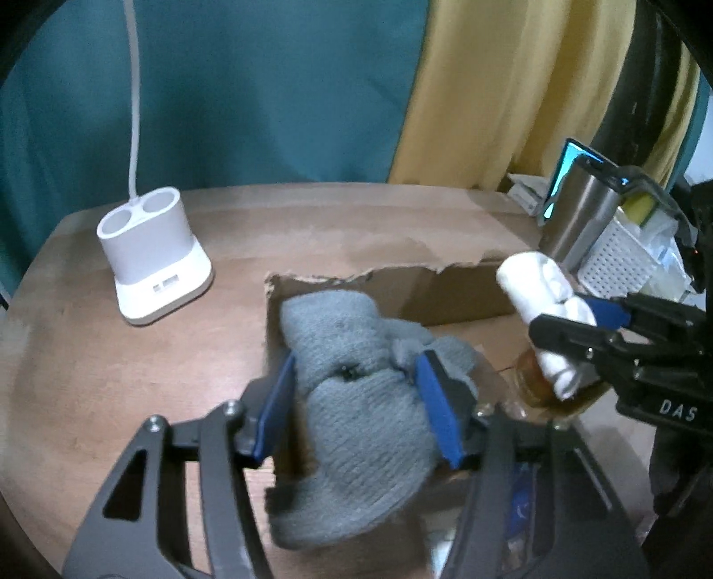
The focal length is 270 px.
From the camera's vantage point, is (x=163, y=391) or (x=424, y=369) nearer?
(x=424, y=369)

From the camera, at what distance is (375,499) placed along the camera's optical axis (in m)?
0.07

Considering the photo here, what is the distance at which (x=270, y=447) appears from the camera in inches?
2.77

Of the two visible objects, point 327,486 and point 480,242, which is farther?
point 480,242

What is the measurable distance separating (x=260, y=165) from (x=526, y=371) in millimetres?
396

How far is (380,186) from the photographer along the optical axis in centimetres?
40.1

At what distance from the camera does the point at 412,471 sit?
0.269 ft

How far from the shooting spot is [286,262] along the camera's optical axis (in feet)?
0.86

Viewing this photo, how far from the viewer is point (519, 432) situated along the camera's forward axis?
0.213ft

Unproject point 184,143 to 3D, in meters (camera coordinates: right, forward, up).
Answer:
(-0.234, 0.273, 0.197)

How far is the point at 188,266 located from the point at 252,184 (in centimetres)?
19.3

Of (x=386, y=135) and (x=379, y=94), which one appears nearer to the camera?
(x=379, y=94)

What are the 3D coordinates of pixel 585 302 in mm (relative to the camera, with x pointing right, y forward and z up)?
(140, 123, -8)

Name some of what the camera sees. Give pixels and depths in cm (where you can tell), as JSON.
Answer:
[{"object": "open cardboard box", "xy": [445, 294], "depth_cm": 19.7}, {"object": "white cloth", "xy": [539, 290], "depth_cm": 13.0}, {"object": "grey knitted glove", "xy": [356, 401], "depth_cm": 9.2}, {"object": "wooden table", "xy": [111, 356]}]

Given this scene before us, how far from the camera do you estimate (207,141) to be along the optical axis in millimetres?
283

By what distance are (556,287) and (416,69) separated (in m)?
0.32

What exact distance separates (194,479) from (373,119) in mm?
426

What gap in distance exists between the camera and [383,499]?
0.247ft
